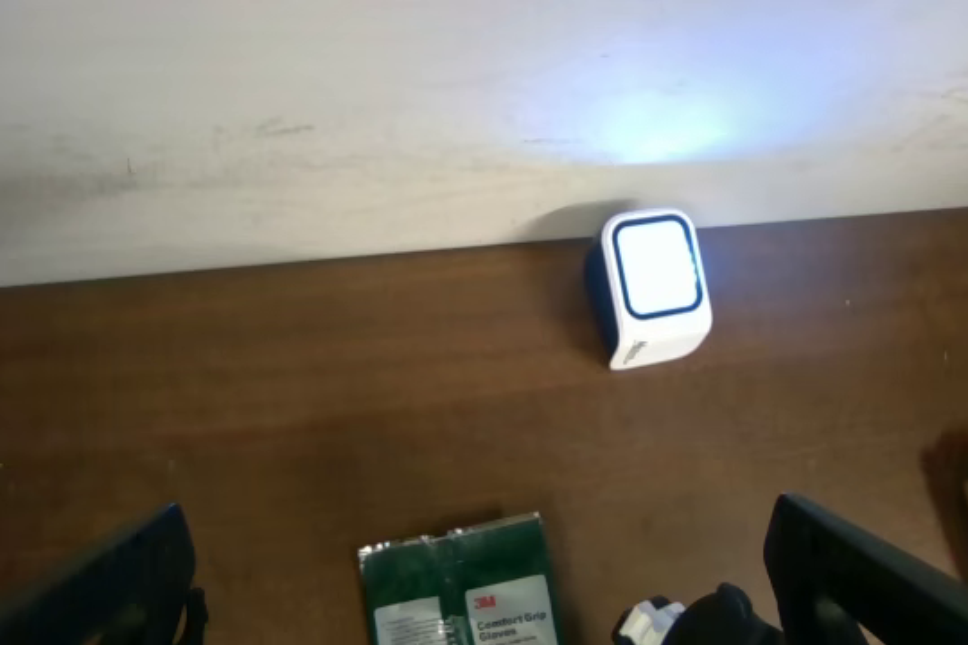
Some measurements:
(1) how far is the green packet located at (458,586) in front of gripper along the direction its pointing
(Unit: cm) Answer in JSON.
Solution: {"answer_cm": 23.6}
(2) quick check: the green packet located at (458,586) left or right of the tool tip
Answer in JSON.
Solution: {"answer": "left"}
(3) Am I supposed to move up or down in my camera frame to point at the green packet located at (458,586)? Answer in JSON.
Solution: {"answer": "down"}
